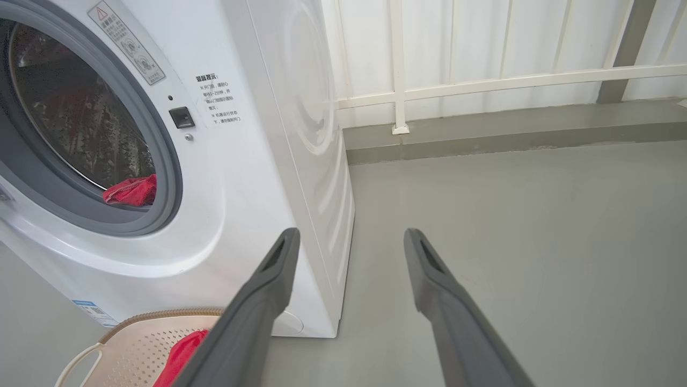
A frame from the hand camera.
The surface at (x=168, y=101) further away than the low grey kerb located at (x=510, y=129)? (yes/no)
No.
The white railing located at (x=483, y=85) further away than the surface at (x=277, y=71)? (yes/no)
Yes.
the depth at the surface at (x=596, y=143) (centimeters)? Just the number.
102
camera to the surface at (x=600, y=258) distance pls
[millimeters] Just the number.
615
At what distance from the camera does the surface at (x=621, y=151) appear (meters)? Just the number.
0.96
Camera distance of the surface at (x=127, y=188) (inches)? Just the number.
19
